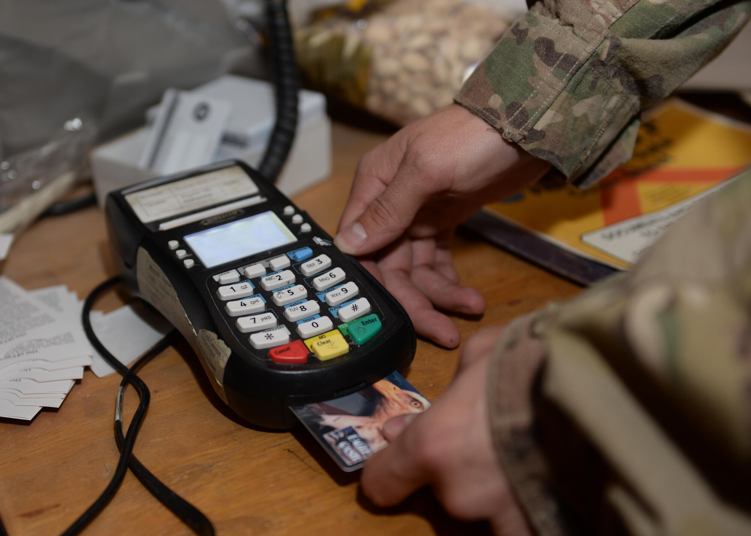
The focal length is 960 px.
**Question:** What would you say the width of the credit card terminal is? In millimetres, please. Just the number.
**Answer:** 90

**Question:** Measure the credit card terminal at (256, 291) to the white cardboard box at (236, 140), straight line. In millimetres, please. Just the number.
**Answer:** 190

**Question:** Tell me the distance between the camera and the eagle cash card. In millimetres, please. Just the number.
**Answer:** 439

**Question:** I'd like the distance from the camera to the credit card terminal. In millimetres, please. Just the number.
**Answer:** 475

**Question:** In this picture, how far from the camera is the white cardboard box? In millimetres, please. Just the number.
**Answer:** 636

